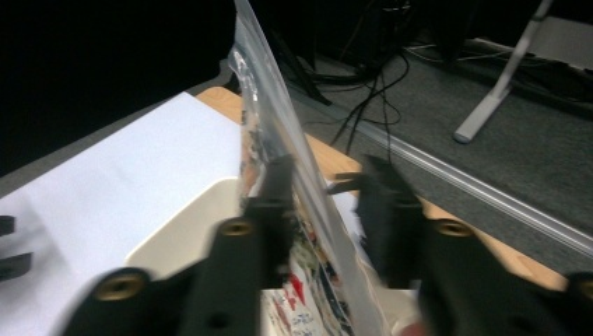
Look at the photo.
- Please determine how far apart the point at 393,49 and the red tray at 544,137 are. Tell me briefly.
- I can't find the red tray in this picture.
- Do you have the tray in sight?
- yes
